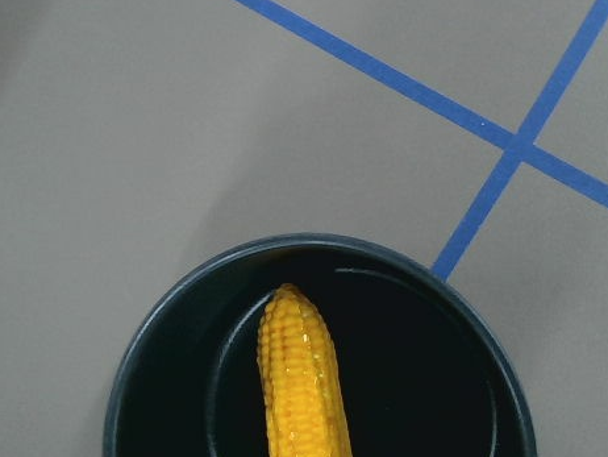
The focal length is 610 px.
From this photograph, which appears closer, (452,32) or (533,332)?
(533,332)

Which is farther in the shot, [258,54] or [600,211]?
[258,54]

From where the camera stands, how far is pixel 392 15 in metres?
0.332

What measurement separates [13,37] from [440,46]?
0.880ft

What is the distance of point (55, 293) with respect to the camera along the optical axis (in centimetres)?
36.7

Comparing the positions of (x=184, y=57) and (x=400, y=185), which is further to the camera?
(x=184, y=57)

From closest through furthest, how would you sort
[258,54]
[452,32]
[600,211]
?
1. [600,211]
2. [452,32]
3. [258,54]

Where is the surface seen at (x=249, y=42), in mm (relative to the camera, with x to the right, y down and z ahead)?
(-31, -108, 352)

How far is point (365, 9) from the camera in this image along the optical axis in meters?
0.336

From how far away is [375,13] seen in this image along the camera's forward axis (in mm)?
334

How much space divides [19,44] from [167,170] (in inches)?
5.34

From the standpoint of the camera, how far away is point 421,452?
0.303 metres

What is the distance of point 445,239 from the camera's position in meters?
0.313

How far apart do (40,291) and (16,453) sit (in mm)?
94

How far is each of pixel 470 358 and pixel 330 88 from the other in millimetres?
162

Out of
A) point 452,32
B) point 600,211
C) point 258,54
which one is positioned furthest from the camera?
point 258,54

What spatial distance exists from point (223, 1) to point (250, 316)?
18.4cm

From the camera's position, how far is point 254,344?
12.89 inches

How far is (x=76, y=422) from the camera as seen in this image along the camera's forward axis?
0.355 metres

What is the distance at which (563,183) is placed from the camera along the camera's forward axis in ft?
0.987

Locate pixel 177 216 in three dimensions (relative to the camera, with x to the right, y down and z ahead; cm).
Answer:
(-7.3, -0.7, 35.2)

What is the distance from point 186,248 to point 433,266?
0.139 metres

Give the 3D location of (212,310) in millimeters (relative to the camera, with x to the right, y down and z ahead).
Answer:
(-45, 40, 304)
